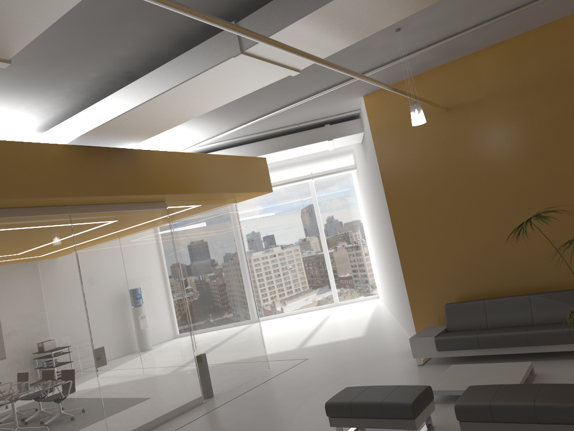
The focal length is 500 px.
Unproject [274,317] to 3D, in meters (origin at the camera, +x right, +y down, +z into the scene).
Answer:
(-0.43, 3.44, 16.79)

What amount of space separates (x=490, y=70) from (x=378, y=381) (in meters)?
4.95

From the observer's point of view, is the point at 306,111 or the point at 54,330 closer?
the point at 54,330

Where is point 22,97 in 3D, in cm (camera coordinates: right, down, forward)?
(-315, -141, 593)

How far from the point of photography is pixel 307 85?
7.62m

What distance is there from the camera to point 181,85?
5.32 metres

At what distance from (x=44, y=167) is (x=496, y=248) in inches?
256

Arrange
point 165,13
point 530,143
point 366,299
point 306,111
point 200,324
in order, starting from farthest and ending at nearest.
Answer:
point 366,299 → point 306,111 → point 200,324 → point 530,143 → point 165,13

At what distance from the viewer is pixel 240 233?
948 centimetres

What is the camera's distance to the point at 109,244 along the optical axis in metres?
7.16

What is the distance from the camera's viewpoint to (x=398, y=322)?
1133 centimetres

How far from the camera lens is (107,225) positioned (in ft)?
23.6

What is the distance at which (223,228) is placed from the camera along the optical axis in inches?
360

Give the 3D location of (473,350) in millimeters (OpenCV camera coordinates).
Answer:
(2608, 1886, 6955)

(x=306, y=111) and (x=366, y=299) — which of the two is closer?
(x=306, y=111)

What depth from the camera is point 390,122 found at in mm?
8559

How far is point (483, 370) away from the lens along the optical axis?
6125 mm

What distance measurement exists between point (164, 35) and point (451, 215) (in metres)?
5.23

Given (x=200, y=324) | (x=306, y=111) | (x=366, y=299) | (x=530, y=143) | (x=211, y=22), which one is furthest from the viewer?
(x=366, y=299)

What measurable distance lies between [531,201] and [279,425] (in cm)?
480

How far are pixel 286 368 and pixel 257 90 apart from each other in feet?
16.3

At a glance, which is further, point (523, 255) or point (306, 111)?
point (306, 111)

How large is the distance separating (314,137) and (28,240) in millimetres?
5695
